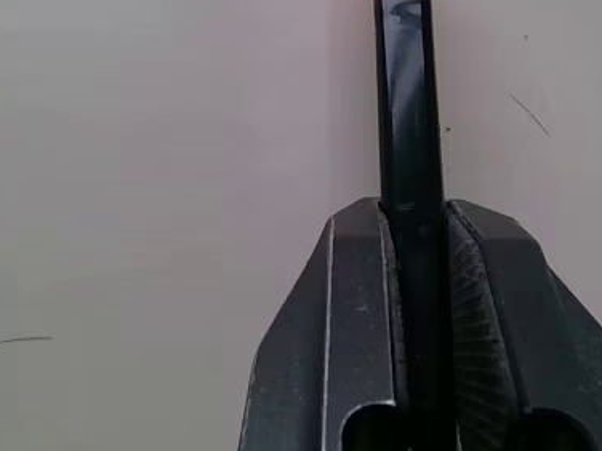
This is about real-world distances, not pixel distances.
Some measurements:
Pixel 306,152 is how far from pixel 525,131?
About 4.0 cm.
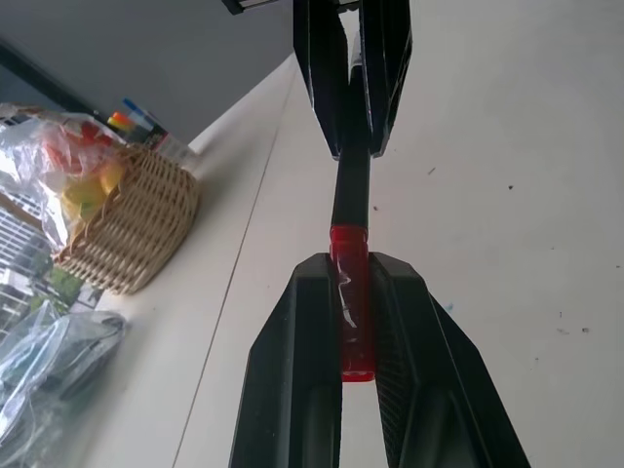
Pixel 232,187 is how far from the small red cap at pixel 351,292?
About 39.2 cm.
